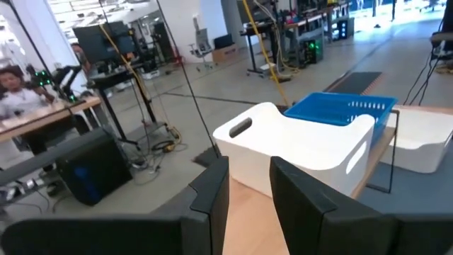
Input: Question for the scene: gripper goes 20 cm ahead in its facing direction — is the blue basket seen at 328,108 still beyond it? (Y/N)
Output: Y.
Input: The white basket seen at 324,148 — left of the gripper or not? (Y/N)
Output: N.
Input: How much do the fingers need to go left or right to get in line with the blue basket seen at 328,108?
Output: Right by 19.2 cm.
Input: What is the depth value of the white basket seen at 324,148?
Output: Approx. 36.7 cm.
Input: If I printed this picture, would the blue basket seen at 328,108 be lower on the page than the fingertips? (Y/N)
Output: N.
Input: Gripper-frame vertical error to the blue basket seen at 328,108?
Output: Down by 6.3 cm.
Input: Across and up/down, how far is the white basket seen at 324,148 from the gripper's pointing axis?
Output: Right by 14.3 cm; down by 9.8 cm.
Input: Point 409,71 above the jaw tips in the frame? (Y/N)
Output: Y.
